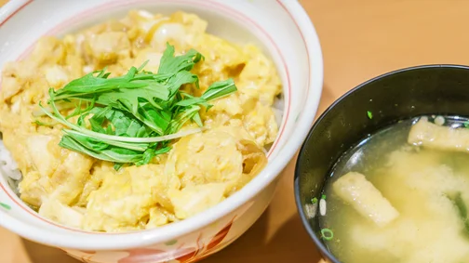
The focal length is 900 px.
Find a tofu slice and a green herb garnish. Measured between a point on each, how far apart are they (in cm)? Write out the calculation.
Tofu slice: pixel (457, 138), depth ≈ 38.2 cm
Green herb garnish: pixel (132, 109), depth ≈ 37.6 cm
Difference across the image ≈ 13.7 cm
Depth difference = 38.2 - 37.6 = 0.6 cm
Total distance = √(difference across the image² + depth difference²) = √(13.7² + 0.6²) = 13.7 cm
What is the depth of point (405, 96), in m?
0.385
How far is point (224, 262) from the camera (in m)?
0.388
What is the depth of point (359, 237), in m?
0.364
